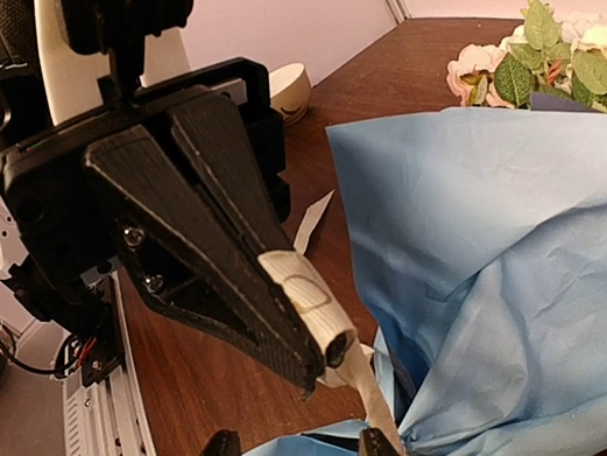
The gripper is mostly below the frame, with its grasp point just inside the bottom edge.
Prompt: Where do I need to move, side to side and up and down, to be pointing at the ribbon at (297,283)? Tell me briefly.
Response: Approximately 0.0 inches left and 1.7 inches up.

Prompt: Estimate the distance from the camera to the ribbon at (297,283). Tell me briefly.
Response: It's roughly 3.4 inches from the lens.

